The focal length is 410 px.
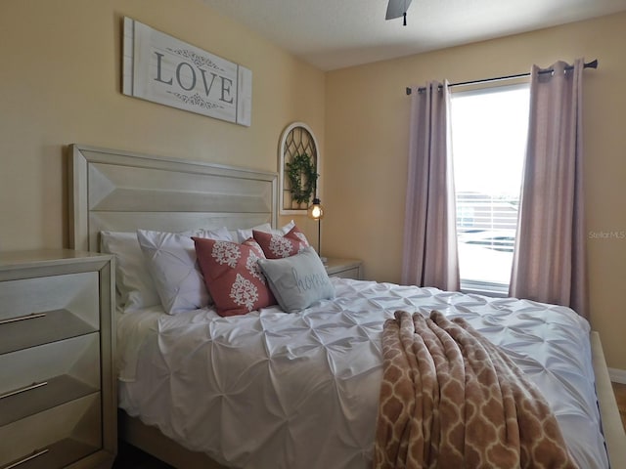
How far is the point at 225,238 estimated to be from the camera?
246 cm

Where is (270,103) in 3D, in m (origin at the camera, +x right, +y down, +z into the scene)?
(-0.34, -1.05, 3.29)

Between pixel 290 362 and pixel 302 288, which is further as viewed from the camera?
pixel 302 288

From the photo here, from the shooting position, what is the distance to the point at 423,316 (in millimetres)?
1854

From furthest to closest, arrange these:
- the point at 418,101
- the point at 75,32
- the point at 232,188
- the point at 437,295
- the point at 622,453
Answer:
the point at 418,101 → the point at 232,188 → the point at 437,295 → the point at 75,32 → the point at 622,453

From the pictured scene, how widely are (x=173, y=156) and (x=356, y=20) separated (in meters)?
1.58

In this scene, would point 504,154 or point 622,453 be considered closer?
point 622,453

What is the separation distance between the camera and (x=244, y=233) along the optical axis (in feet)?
8.64

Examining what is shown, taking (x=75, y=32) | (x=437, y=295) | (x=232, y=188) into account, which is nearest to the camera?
(x=75, y=32)

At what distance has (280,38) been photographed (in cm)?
319

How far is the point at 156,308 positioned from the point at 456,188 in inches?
97.5

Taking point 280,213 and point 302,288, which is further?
point 280,213

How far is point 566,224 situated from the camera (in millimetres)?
2848

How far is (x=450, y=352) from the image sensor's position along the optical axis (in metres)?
1.33

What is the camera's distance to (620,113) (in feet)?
9.12

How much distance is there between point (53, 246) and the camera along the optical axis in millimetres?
2000

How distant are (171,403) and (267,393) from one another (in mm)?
452

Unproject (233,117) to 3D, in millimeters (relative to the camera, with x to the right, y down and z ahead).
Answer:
(-563, -826, 2918)

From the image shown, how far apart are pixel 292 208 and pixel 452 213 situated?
52.4 inches

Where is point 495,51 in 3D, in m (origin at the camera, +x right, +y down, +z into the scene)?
(1.40, -1.41, 3.17)

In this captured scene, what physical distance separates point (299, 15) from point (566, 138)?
2.02 meters

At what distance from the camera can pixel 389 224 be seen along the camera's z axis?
12.1ft

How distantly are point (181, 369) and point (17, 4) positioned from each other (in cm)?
176
